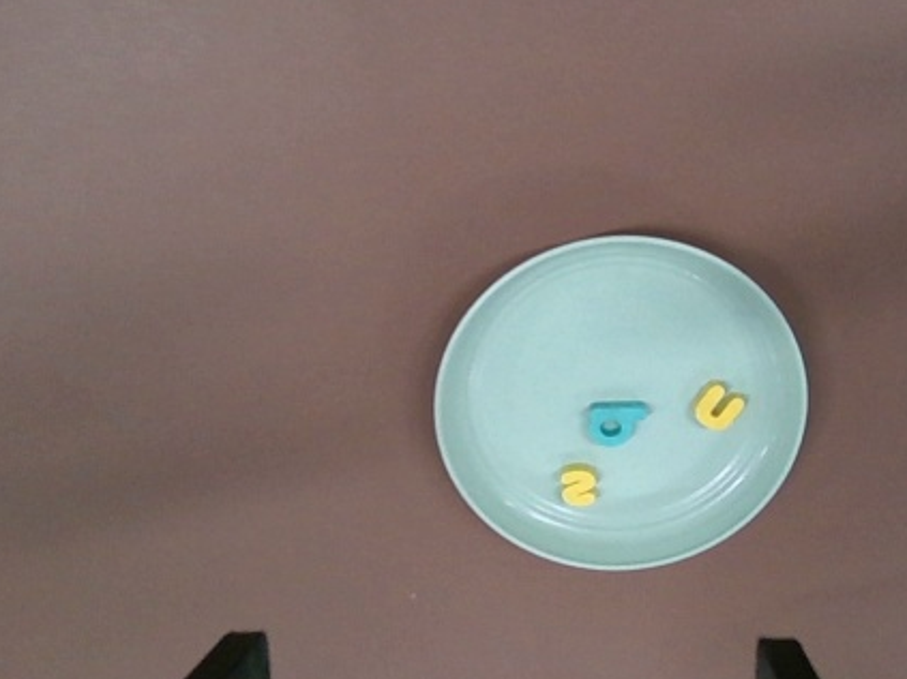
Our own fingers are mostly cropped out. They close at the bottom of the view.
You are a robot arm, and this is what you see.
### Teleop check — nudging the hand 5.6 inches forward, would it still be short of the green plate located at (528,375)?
Yes

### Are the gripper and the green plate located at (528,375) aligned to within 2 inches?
Yes

